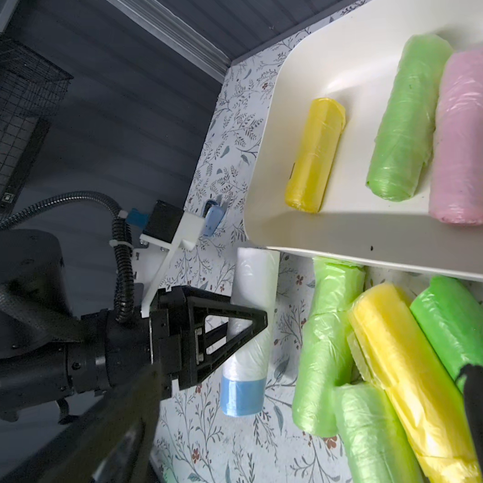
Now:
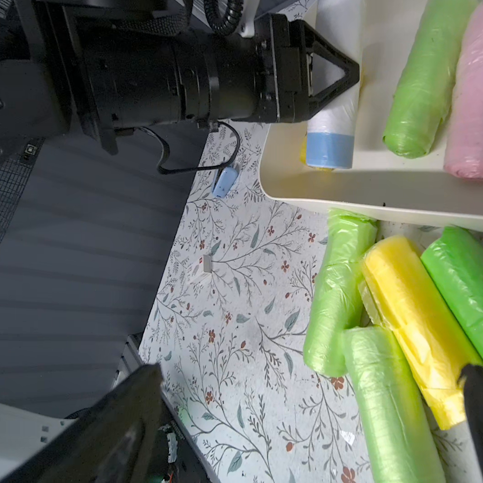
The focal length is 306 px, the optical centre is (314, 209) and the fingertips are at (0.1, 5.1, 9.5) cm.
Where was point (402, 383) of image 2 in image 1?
[397, 447]
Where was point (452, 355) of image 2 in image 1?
[447, 418]
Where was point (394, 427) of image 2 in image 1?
out of view
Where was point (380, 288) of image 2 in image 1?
[370, 342]
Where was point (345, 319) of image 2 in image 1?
[335, 374]
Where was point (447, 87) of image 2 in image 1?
[427, 132]
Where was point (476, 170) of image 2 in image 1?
[461, 217]
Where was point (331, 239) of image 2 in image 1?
[318, 286]
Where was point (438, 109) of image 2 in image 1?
[420, 154]
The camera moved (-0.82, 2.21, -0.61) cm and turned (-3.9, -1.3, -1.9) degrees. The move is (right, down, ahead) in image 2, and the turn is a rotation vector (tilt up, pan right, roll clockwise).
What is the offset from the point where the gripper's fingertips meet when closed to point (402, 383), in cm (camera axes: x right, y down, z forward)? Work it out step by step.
Same point in image 1: (397, 447)
Lens distortion: small
Corrected for the turn = (397, 447) rotated by (3.9, 1.3, 1.9) degrees = (393, 419)
Parallax in y = 419 - 383 = 36 px
Pixels from centre = 419 - 209 = 210 px
Depth = (focal length × move down - pixels from centre × move ahead) / parallax = (306 × 2.21 - 210 × (-0.61)) / 36 = (676.26 - (-128.1)) / 36 = 804.36 / 36 = 22.3 cm
Right of the camera ≈ 6.5 cm
Down from the camera ≈ 11.9 cm
From the fingertips = (right, down, depth) - fingertips = (6.5, 11.9, 22.3) - (0.1, 5.1, 9.5) = (6.4, 6.8, 12.8) cm
Between the fingers? no
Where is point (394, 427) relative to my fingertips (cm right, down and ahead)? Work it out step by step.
Same point in image 1: out of view, so can't triangulate
Depth ≈ 22.0 cm
Right of the camera ≈ 5.8 cm
Down from the camera ≈ 14.7 cm
From the fingertips = (right, down, depth) - fingertips = (5.8, 14.7, 22.0) - (0.1, 5.1, 9.5) = (5.7, 9.6, 12.5) cm
Between the fingers? no
